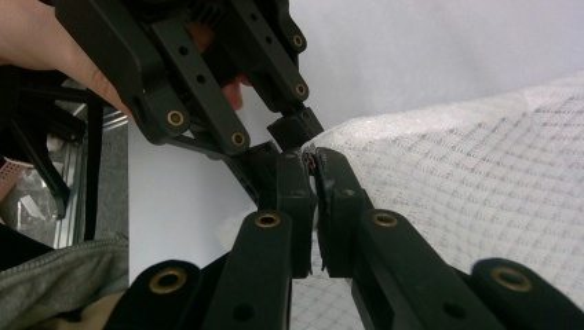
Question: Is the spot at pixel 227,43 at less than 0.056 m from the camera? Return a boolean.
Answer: False

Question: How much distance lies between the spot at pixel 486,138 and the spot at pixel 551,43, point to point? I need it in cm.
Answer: Around 7.1 cm, point to point.

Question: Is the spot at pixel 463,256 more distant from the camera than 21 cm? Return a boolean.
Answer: False

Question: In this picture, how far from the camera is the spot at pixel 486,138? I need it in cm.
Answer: The depth is 15.1 cm.

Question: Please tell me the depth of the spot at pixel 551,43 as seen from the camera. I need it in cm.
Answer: Depth: 16.5 cm.

